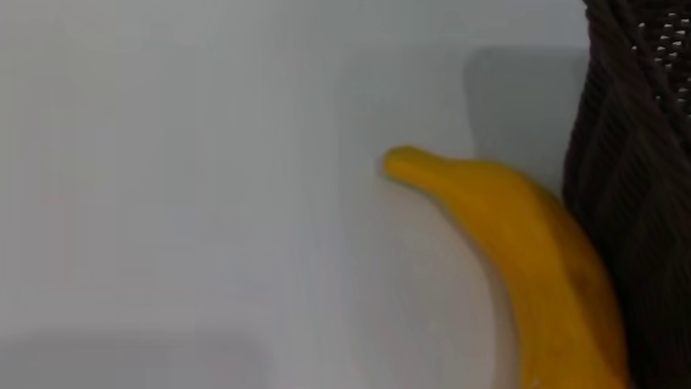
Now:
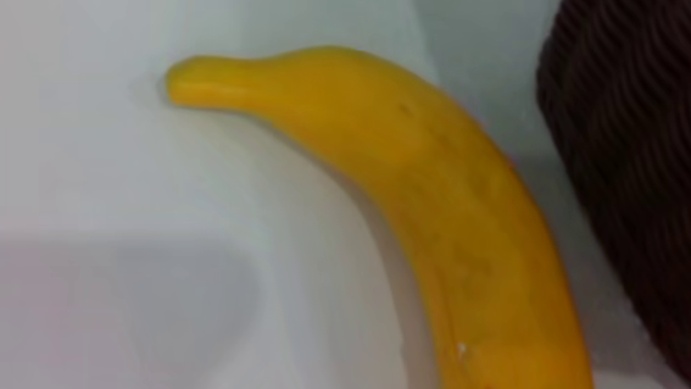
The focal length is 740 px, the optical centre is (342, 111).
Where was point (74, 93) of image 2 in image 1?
[216, 175]
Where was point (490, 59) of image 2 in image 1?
[526, 162]
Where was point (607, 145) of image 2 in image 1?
[606, 233]
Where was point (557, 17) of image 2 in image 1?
[573, 134]
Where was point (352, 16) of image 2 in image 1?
[417, 125]
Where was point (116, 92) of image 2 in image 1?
[243, 175]
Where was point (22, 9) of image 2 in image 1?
[184, 115]
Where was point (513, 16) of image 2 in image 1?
[548, 128]
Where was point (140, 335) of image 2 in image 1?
[253, 346]
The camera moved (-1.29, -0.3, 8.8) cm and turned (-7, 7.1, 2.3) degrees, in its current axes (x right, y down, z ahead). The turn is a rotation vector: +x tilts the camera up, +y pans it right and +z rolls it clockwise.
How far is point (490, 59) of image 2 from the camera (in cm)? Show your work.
Match in image 1: (526, 162)
Lens distortion: small
Without the rotation = (526, 162) rotated by (7, -7.1, -2.3) degrees = (431, 66)
Parallax in x = 431 - 490 = -59 px
Pixels from centre = 431 - 342 = 89 px
Depth = (focal length × move right - pixels from centre × move ahead) / parallax = (740 × (-1.29) - 89 × 8.8) / (-59) = (-954.6 - 783.2) / (-59) = -1737.8 / (-59) = 29.5 cm
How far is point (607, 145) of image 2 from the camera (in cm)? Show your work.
Match in image 1: (606, 233)
Lens distortion: small
Without the rotation = (606, 233) rotated by (7, -7.1, -2.3) degrees = (507, 130)
Parallax in x = 507 - 607 = -100 px
Pixels from centre = 507 - 342 = 165 px
Depth = (focal length × move right - pixels from centre × move ahead) / parallax = (740 × (-1.29) - 165 × 8.8) / (-100) = (-954.6 - 1452) / (-100) = -2406.6 / (-100) = 24.1 cm
